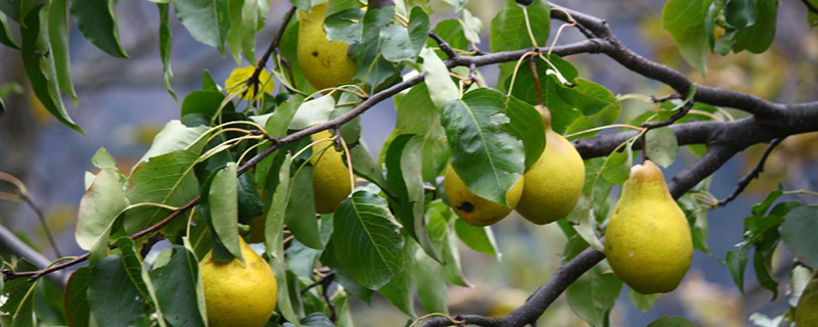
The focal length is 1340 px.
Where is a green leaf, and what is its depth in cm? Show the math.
Location: (408, 187)
Edge pixels: (399, 135), (430, 254)
Span in pixels = sqrt((430 - 399)^2 + (254 - 135)^2) = 123 px
Real span: about 8.7 cm
Depth = focal length * real span / span in pixels = 1340 * 8.7 / 123 = 94.8 cm
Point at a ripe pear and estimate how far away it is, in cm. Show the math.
Location: (648, 234)
Edge pixels: (641, 165), (654, 292)
Span in pixels = sqrt((654 - 641)^2 + (292 - 165)^2) = 128 px
Real span: about 9.4 cm
Depth = focal length * real span / span in pixels = 1340 * 9.4 / 128 = 98.4 cm
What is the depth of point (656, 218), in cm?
99.1
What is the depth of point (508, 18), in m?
1.04
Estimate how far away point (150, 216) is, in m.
0.90
